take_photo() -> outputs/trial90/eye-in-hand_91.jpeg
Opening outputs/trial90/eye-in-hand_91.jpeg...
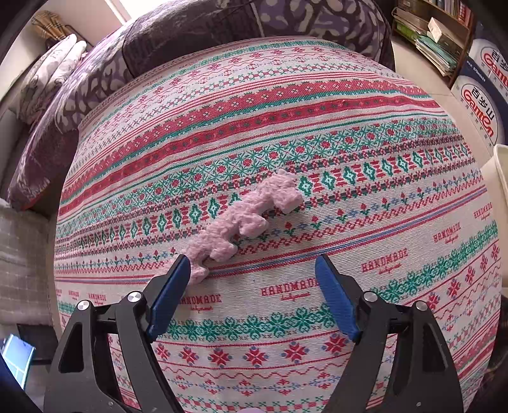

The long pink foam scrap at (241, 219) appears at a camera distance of 5.0 inches.
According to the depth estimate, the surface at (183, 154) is 6.5 inches from the camera.
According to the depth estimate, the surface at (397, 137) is 5.1 inches from the camera.
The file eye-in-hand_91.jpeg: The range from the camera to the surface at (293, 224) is 5.2 inches.
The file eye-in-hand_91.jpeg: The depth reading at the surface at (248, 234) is 5.0 inches.
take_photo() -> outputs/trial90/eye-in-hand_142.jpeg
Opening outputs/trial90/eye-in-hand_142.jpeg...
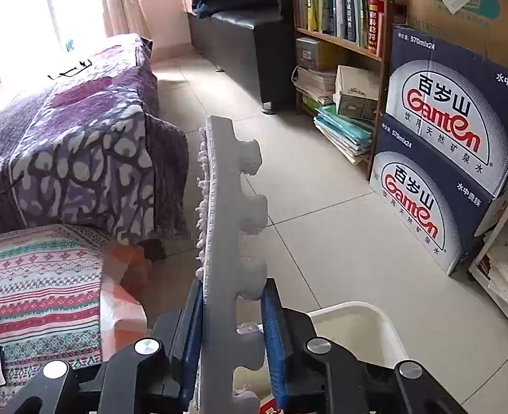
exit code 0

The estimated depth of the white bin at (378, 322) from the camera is 11.4 inches.
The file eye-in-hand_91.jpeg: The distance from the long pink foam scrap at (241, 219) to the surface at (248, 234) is 0.4 inches.
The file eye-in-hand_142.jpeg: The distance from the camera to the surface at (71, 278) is 14.0 inches.
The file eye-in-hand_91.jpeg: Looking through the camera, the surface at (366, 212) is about 4.8 inches away.
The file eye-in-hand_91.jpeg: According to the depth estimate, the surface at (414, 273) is 4.0 inches from the camera.
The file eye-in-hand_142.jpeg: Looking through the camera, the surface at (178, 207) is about 21.3 inches away.
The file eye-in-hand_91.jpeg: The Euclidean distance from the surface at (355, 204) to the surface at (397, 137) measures 3.2 inches.
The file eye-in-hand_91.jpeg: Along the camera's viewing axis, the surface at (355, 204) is 4.9 inches out.
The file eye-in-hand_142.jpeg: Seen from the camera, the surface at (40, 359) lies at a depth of 9.8 inches.
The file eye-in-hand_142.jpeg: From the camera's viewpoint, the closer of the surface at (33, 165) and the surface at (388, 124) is the surface at (33, 165).
